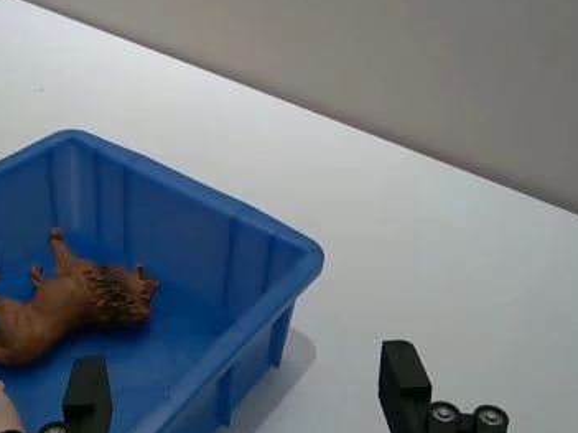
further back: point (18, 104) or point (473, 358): point (18, 104)
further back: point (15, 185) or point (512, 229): point (512, 229)
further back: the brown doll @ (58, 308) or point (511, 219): point (511, 219)
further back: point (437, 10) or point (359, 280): point (437, 10)
